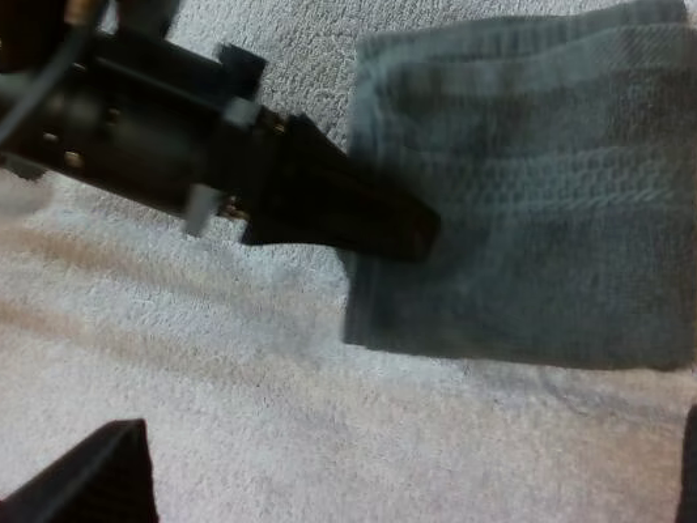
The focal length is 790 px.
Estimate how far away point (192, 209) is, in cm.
27.4
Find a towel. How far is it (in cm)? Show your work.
Pixel: (553, 185)
Opposite edges: (519, 361), (531, 16)
Apparent span = sqrt((531 - 519)^2 + (361 - 16)^2) = 345 px
True span: about 14.9 cm
Distance from the camera = focal length * true span / apparent span = 790 * 14.9 / 345 = 34.1 cm
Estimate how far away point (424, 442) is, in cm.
33.4
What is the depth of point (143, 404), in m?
0.41
